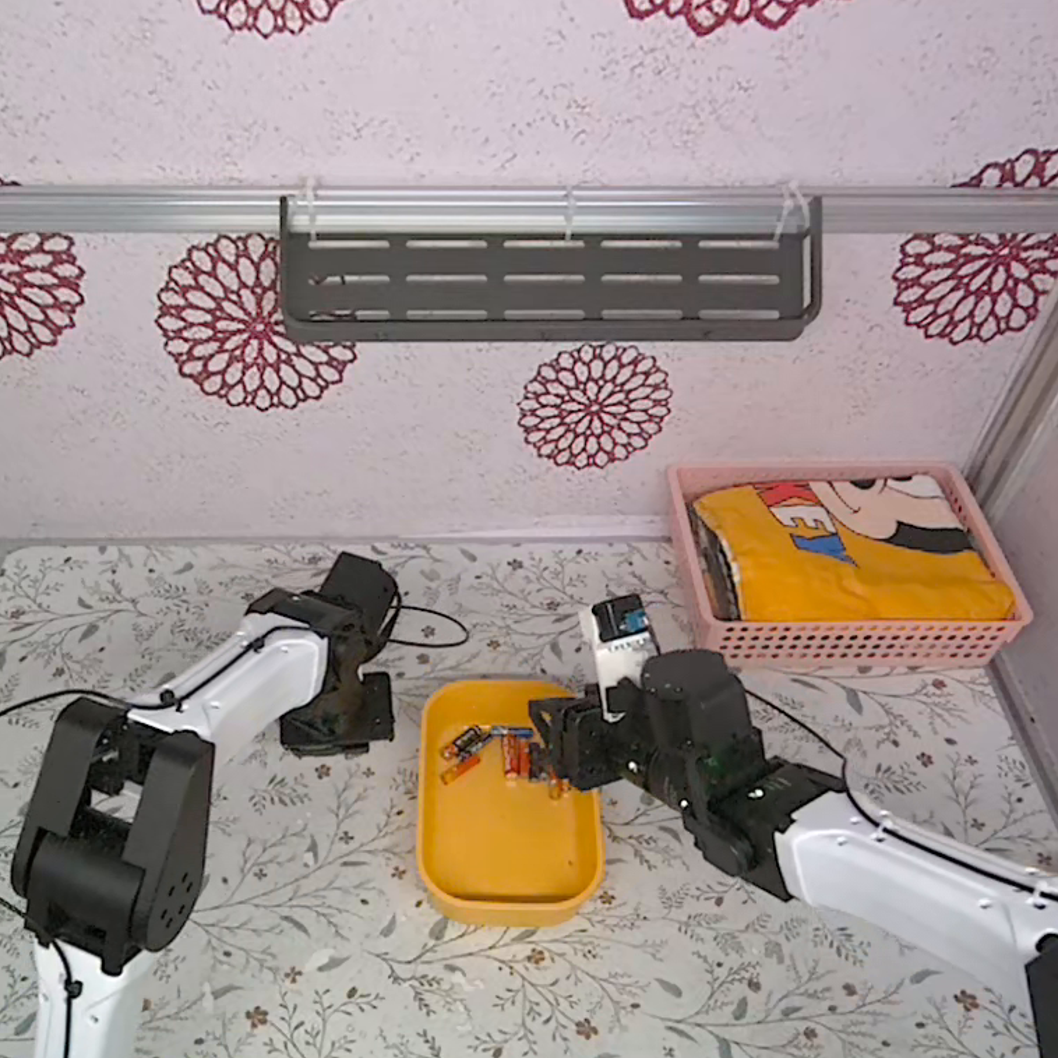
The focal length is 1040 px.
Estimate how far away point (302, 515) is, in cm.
126.2
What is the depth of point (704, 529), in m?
1.180
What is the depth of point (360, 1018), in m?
0.887
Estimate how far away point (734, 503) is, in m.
1.182
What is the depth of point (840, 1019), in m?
0.885
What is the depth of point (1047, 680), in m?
1.134
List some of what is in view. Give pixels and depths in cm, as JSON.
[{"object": "pink perforated plastic basket", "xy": [785, 564], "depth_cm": 109.1}, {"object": "yellow cartoon towel", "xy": [903, 547], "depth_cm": 114.2}]
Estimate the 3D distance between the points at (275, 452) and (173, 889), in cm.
69.9
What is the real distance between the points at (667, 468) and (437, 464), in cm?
27.2
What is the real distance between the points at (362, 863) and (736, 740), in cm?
41.4
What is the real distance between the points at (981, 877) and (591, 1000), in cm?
43.3
